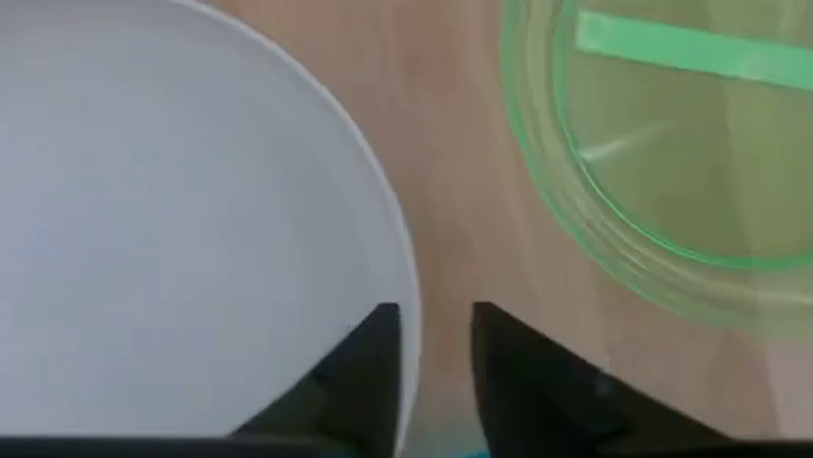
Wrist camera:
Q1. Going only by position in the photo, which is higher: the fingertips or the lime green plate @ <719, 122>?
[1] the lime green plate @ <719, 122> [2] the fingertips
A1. [1] the lime green plate @ <719, 122>

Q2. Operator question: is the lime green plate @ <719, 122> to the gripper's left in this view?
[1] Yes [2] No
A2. [2] No

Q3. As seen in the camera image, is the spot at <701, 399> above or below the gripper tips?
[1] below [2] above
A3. [1] below

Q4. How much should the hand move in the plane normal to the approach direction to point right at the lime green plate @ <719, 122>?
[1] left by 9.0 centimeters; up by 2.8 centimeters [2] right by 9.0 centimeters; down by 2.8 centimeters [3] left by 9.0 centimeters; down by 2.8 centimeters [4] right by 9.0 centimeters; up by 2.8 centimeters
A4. [4] right by 9.0 centimeters; up by 2.8 centimeters

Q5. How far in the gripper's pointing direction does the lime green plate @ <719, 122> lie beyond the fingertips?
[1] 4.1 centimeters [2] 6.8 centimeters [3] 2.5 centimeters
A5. [2] 6.8 centimeters

